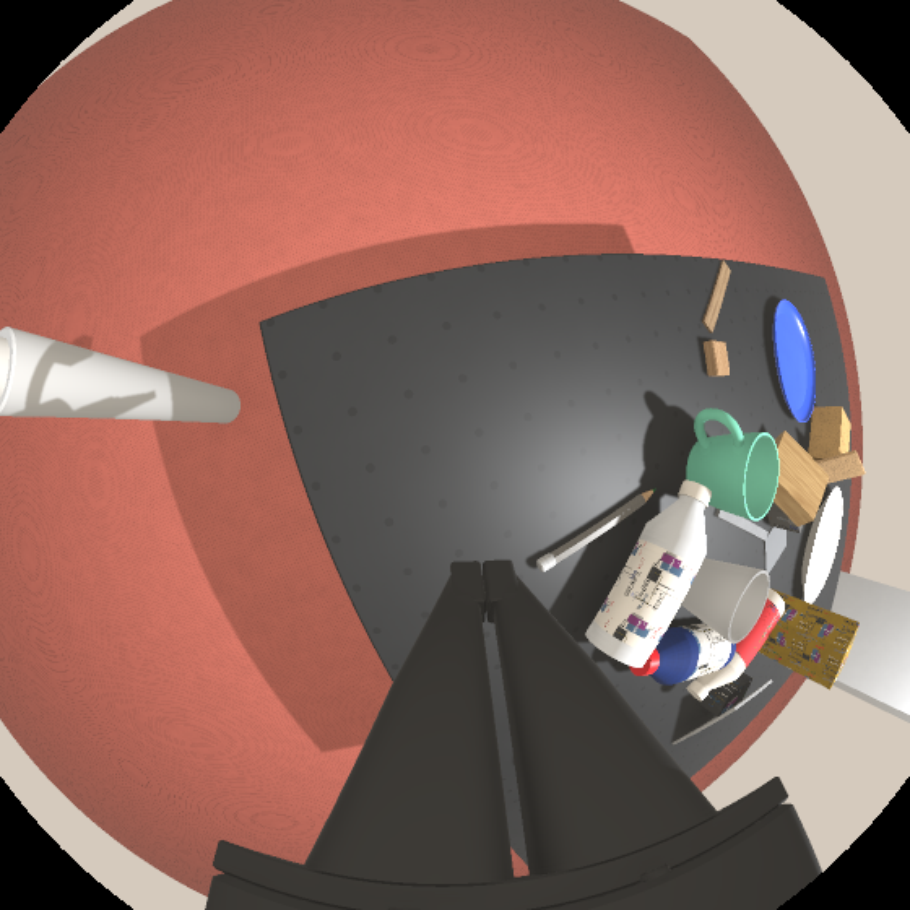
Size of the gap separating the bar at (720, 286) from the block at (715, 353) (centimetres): 1
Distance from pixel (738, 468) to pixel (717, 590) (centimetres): 11
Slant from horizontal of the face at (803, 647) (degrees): 90
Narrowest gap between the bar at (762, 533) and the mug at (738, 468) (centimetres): 2
